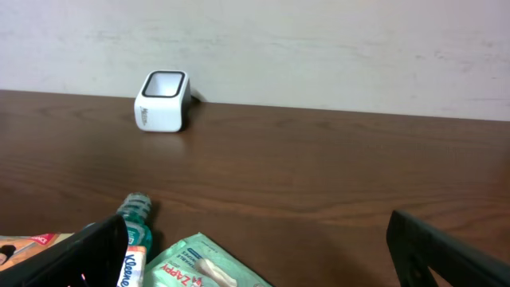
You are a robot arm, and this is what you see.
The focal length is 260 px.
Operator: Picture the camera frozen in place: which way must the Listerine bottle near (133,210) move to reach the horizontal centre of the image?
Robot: right
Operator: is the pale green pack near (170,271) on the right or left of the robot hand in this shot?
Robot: left
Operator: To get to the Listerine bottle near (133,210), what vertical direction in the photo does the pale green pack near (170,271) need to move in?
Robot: up
